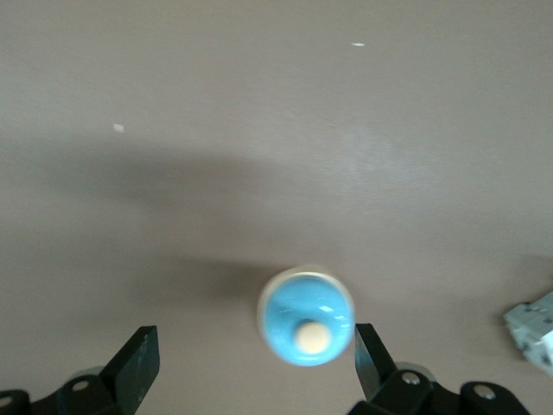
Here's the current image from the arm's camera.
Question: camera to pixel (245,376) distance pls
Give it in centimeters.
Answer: I'd say 24.2 cm.

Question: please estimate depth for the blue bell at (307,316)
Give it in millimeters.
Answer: Its depth is about 202 mm.

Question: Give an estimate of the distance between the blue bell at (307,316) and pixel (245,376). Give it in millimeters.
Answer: It's about 80 mm.

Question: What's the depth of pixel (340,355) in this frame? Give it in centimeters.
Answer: 24.3 cm or so.

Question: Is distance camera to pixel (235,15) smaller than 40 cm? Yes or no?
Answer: Yes.

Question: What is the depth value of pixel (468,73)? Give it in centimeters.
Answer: Roughly 22.3 cm.

